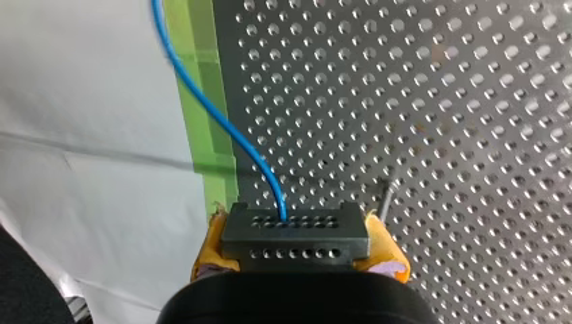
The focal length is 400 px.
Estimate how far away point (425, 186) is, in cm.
35.2
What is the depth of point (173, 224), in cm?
48.7
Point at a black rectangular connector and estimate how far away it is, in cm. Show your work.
Pixel: (297, 230)
Edges: (221, 236), (367, 236)
Size in pixels = 367 - 221 = 146 px
True size ≈ 4.0 cm
Depth = focal length * true size / size in pixels = 400 * 4.0 / 146 = 11.0 cm
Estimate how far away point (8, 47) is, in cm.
45.3
